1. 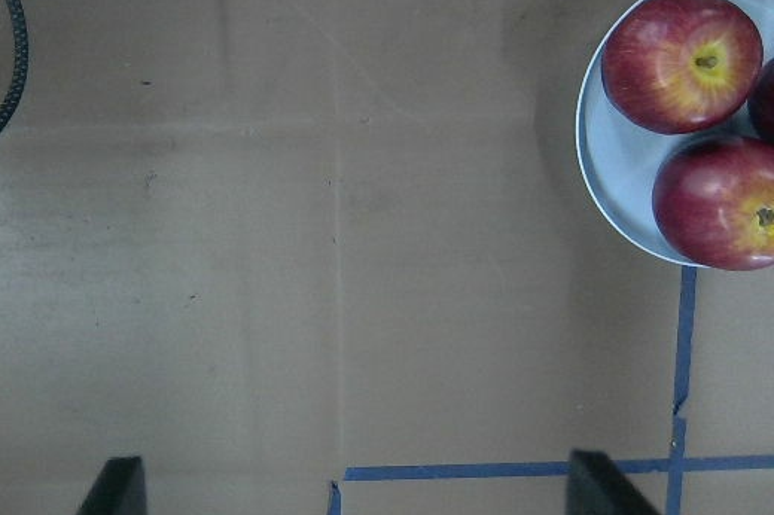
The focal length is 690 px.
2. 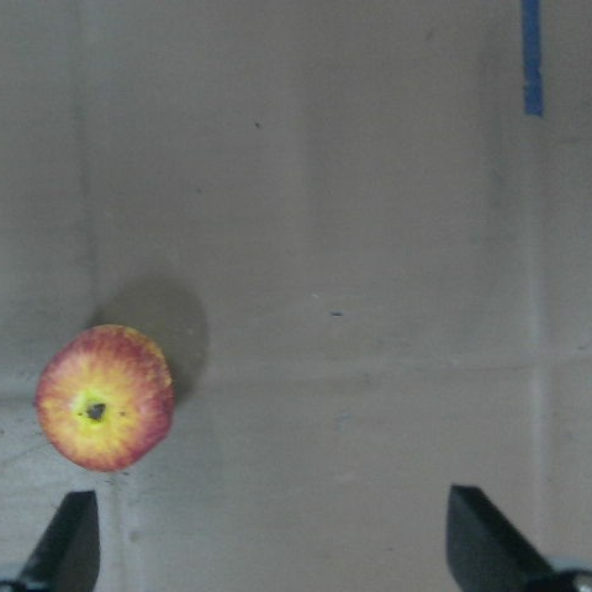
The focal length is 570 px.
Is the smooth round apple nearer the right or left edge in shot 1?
right
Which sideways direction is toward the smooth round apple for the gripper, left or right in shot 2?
left
